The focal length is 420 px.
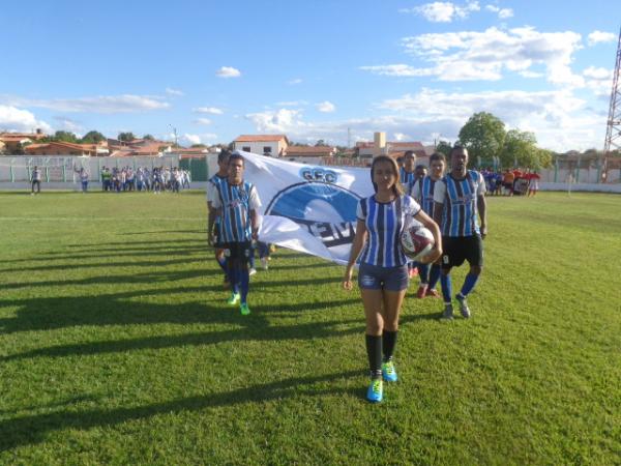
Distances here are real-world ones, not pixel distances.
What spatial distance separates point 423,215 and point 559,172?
40460mm

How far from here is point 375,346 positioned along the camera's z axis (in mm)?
3846

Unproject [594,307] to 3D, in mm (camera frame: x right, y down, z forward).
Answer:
(4157, 1083, 6113)

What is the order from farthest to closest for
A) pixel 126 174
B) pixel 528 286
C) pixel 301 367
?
pixel 126 174, pixel 528 286, pixel 301 367

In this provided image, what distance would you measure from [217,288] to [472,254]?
410cm

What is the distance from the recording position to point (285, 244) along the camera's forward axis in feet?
23.0

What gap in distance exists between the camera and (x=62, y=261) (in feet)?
30.0

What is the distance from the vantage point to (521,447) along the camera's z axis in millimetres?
3156

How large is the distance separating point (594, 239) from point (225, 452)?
39.9 feet

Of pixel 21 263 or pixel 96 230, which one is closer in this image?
pixel 21 263

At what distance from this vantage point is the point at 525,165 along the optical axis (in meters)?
51.0

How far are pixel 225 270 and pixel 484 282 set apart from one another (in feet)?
14.9

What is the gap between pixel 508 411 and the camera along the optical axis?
142 inches

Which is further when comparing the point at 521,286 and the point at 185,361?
the point at 521,286

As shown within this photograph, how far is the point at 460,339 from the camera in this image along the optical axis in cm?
501

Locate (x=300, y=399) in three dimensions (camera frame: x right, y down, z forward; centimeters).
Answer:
(-9, 150, 378)

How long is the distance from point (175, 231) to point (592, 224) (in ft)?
47.4

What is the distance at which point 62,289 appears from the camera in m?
7.11

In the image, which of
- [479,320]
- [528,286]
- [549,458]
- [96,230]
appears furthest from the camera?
[96,230]

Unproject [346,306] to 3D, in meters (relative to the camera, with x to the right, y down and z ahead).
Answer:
(0.53, 1.08, 6.18)

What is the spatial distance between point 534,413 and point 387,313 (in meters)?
1.47

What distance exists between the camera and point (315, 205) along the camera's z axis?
729 centimetres

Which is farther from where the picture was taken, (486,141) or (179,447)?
(486,141)
